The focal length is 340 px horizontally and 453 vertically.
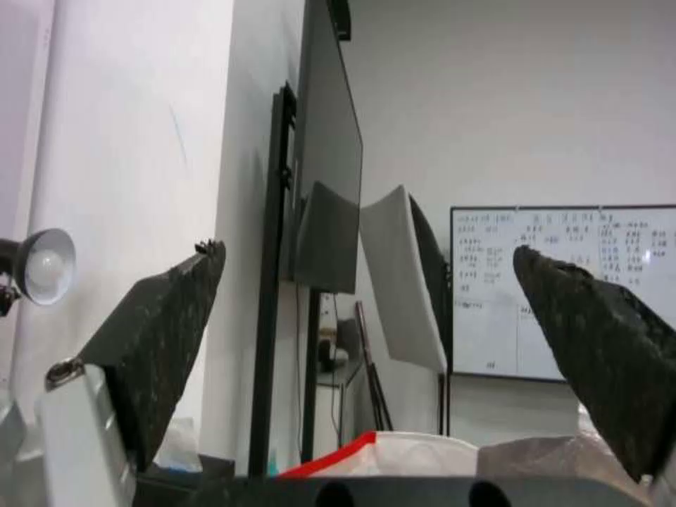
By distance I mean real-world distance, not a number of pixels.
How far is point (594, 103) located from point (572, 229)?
2.643 ft

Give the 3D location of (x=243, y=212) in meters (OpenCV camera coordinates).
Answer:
(-0.271, -0.081, 0.953)

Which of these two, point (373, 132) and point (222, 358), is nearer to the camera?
point (222, 358)

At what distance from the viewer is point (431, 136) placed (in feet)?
9.314

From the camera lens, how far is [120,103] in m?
0.896

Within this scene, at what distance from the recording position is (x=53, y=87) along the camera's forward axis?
927mm

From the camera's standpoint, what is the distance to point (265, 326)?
0.907m

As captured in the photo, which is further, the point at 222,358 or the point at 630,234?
the point at 630,234

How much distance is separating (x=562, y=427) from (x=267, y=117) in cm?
268.0

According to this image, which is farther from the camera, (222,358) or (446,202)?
(446,202)

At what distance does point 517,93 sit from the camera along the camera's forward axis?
2.755m

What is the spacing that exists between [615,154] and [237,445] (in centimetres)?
301.4

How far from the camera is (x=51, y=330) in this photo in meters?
0.877

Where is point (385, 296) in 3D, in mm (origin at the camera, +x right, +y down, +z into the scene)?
(243, 184, 1883)

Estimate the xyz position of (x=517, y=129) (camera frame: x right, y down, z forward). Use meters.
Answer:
(1.402, -0.723, 2.719)

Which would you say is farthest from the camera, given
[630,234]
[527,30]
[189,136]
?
[527,30]

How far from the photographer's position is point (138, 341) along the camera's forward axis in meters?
0.075

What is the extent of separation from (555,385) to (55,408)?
3.073 meters

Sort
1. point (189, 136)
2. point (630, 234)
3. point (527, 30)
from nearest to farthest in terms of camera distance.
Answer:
point (189, 136) → point (630, 234) → point (527, 30)

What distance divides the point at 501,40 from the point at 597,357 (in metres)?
3.290

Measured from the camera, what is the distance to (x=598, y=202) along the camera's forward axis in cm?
255.2

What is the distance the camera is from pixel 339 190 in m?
1.143

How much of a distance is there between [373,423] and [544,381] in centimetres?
129.4
